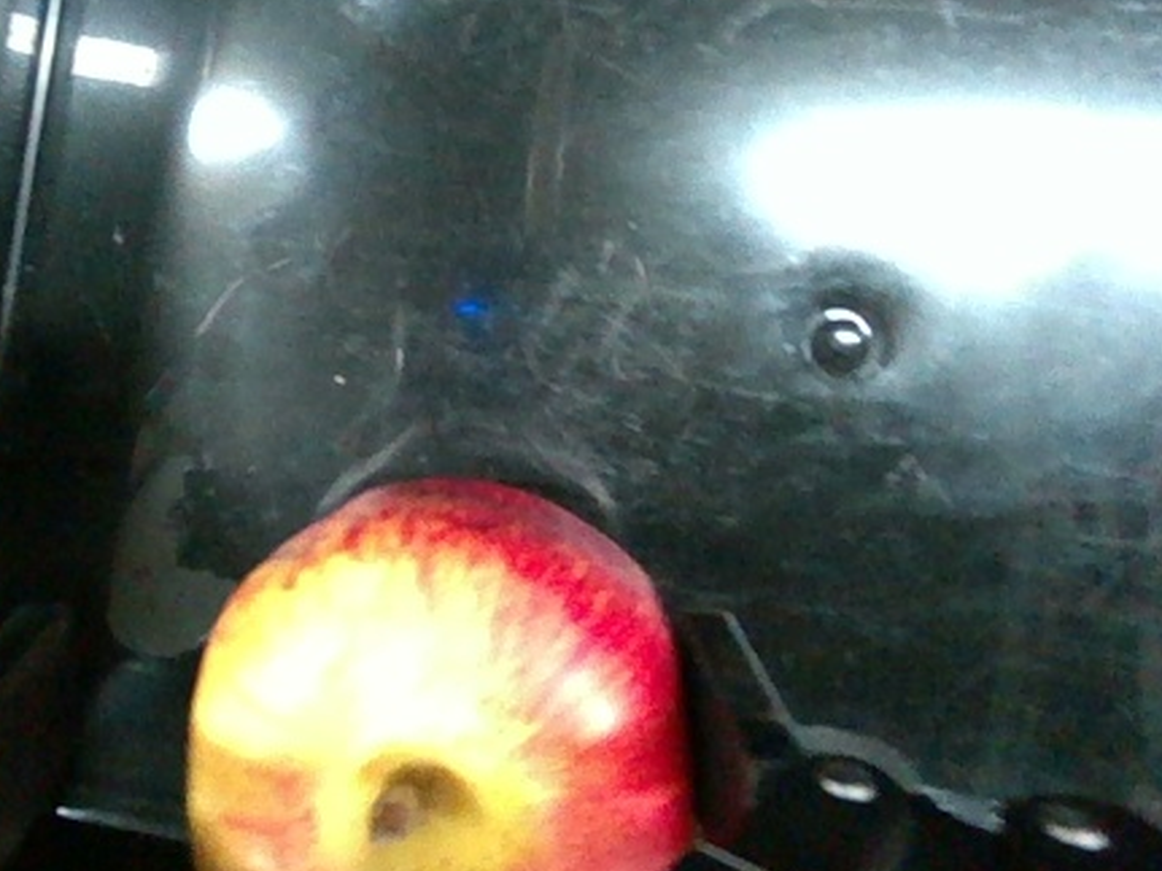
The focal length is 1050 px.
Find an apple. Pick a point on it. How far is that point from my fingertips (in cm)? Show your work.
Where the fingertips would meet: pixel (377, 689), depth ≈ 16.4 cm
Apple: pixel (438, 721), depth ≈ 11.6 cm
Forward = object depth - fingertip depth = 11.6 - 16.4 = -4.8 cm
Right of the fingertips ≈ 1.0 cm
Down from the fingertips ≈ -1.5 cm
Total distance = sqrt(forward^2 + right^2 + down^2) = sqrt((-4.8)^2 + 1.0^2 + (-1.5)^2) = 5.1 cm
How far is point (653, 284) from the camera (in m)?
0.181
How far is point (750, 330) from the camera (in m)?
0.180
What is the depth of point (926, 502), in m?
0.178
